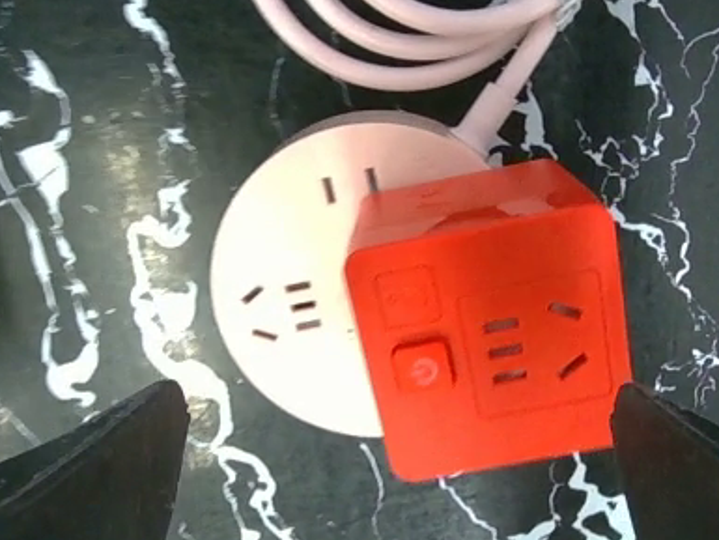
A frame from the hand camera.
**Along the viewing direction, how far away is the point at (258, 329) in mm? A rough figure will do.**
228 millimeters

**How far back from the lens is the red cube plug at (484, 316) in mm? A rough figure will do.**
159 millimeters

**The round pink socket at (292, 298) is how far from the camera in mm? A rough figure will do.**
224 millimeters

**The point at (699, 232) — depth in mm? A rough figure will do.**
238 millimeters

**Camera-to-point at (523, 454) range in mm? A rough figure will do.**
169 millimeters

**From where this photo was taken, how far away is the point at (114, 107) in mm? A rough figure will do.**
240 millimeters

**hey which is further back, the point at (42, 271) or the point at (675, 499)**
the point at (42, 271)

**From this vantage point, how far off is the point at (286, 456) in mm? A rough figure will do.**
276 millimeters

